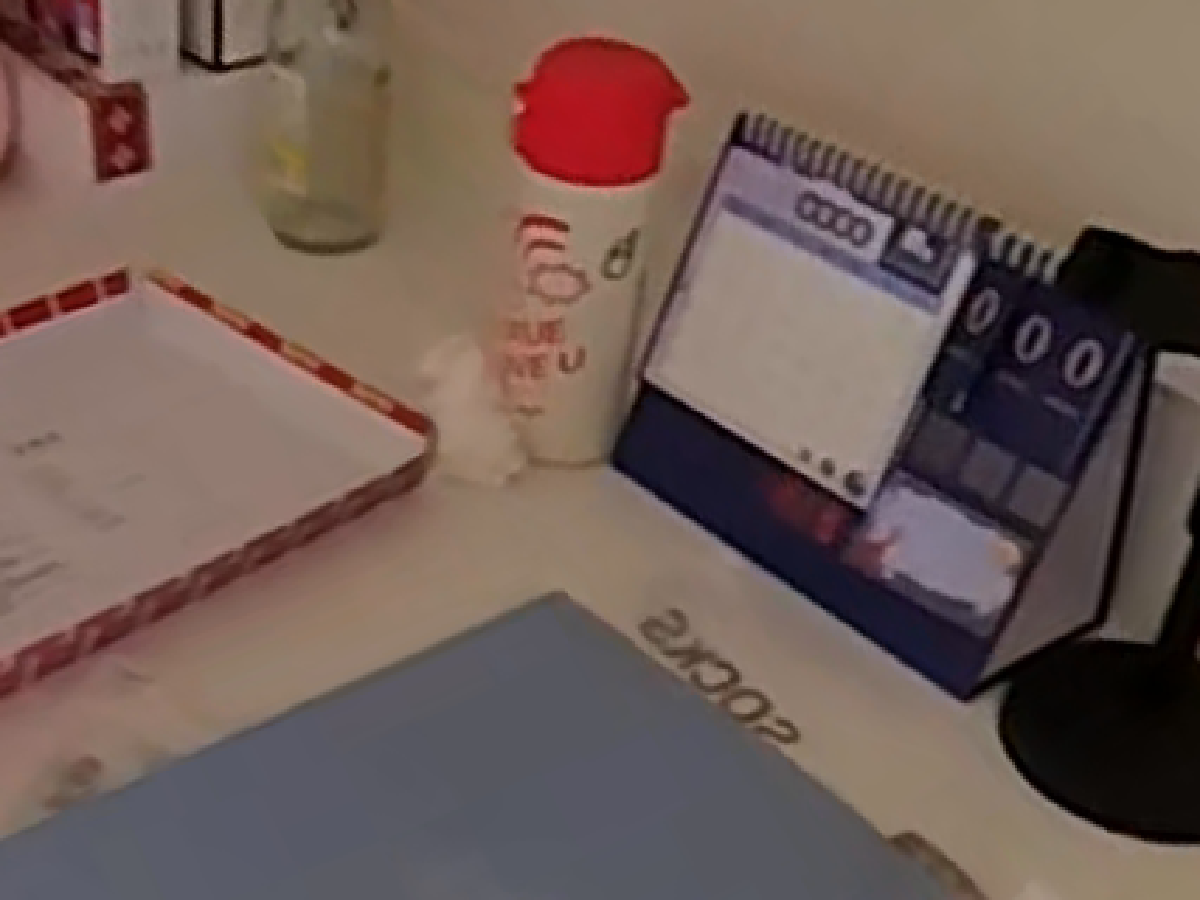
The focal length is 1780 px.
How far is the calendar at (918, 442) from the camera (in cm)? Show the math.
Opposite edges: (657, 312), (1129, 527)
True span: about 23.0 cm
Span in the image = sqrt((1129 - 657)^2 + (527 - 312)^2) = 519 px
Depth = focal length * true span / span in the image = 1780 * 23.0 / 519 = 78.9 cm
